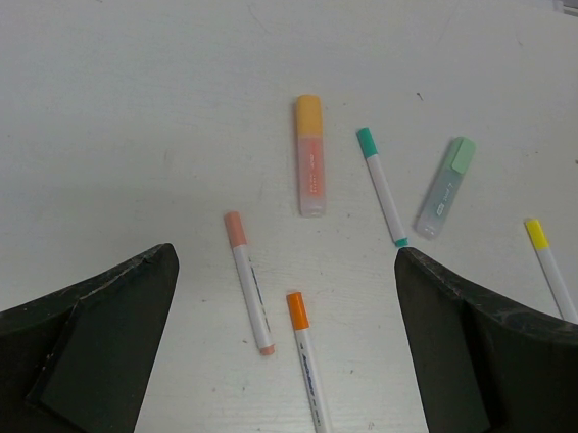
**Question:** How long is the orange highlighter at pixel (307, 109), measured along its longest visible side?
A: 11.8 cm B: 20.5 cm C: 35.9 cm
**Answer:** A: 11.8 cm

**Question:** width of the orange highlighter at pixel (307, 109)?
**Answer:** 2.4 cm

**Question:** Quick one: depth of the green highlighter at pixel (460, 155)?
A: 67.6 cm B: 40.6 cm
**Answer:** B: 40.6 cm

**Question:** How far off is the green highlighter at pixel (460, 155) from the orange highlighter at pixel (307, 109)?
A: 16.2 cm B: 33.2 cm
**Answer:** A: 16.2 cm

